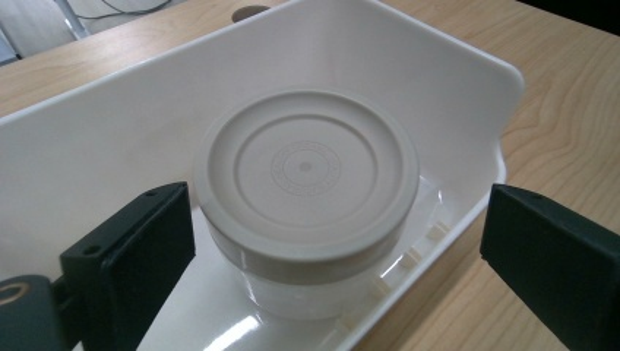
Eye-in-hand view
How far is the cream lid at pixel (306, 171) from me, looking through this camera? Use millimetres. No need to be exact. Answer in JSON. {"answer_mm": 115}
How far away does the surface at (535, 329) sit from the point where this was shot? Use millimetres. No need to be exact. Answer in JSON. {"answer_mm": 160}
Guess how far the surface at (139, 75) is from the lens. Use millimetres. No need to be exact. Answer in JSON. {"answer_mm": 146}
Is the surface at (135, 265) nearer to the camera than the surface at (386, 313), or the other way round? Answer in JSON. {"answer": "surface at (135, 265)"}
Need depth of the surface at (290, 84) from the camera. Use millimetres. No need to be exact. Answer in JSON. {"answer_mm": 211}
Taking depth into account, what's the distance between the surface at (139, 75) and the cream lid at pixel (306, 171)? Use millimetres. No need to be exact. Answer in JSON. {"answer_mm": 95}
